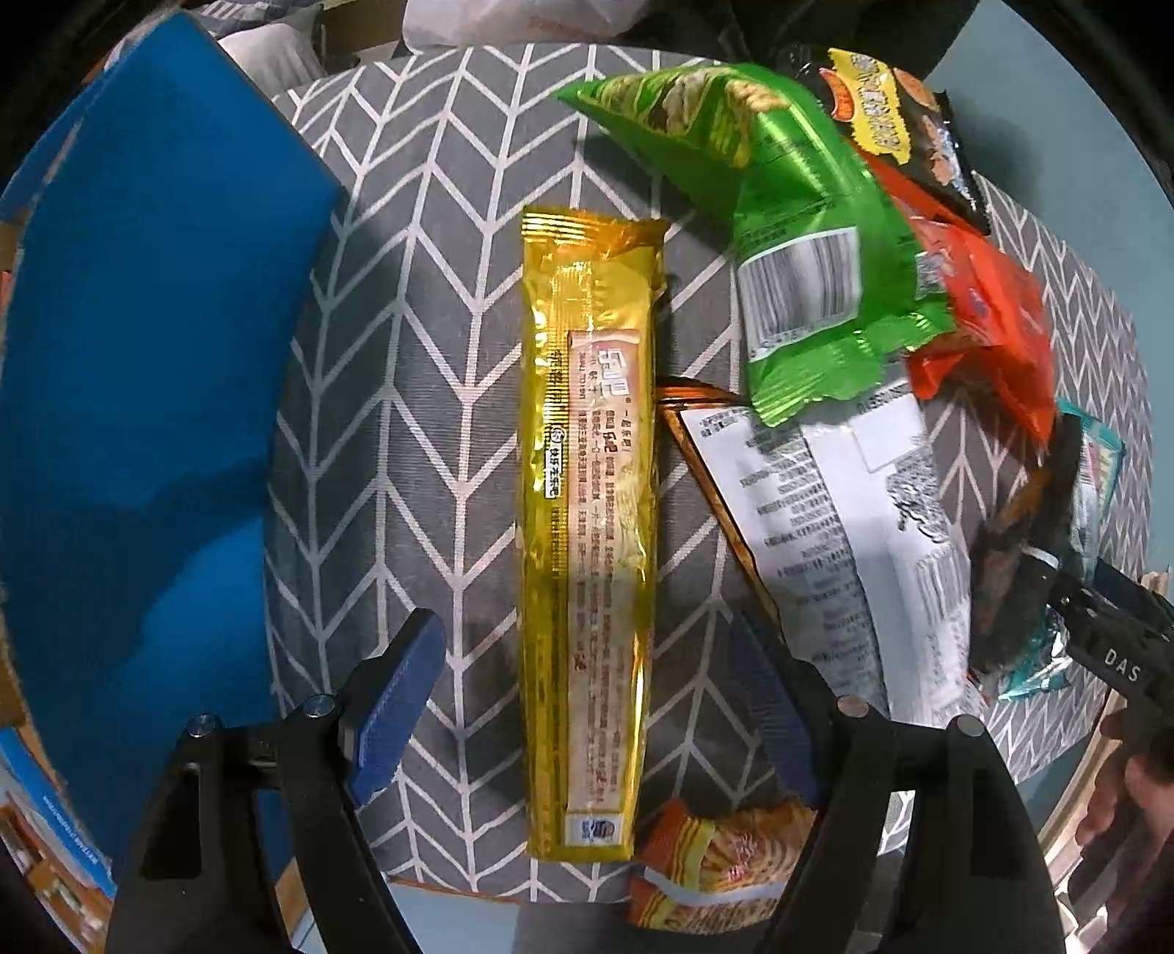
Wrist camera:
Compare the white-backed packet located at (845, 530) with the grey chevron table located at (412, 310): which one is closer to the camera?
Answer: the white-backed packet
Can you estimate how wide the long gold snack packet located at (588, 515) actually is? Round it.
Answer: 3 centimetres
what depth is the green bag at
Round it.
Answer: 8 centimetres
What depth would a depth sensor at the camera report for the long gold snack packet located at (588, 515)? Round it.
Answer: 10 centimetres
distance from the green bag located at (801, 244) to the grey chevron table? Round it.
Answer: 11 centimetres
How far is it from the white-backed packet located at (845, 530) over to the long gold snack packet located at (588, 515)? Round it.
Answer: 6 centimetres
